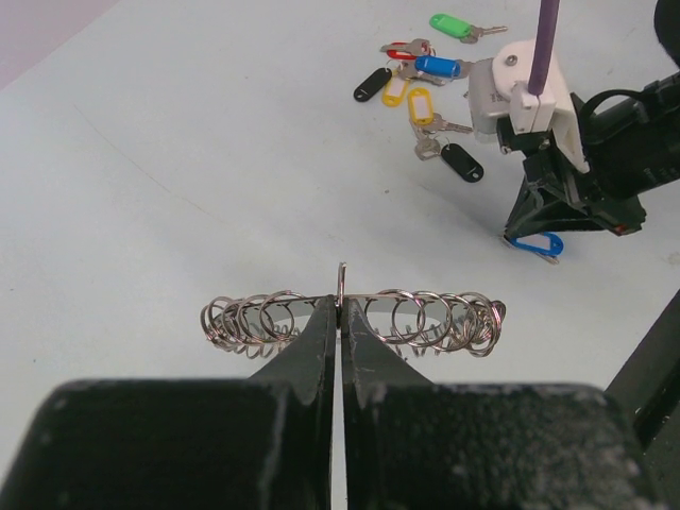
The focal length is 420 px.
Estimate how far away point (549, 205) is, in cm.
29.6
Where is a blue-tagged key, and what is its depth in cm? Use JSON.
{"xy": [438, 66], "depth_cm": 43.3}
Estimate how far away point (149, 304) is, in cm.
38.3
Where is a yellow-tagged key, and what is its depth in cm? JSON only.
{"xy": [421, 111], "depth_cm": 42.2}
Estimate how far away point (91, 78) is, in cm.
48.8
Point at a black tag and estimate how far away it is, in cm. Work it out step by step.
Pixel: (372, 85)
Endpoints: (356, 100), (389, 69)
Size in the image = sqrt((389 - 356)**2 + (100 - 69)**2) = 45 px
Real size ~ 5.0 cm
Depth = focal length * real size / size in the image = 420 * 5.0 / 45 = 46.7 cm
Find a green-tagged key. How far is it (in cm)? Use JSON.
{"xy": [454, 27], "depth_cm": 45.4}
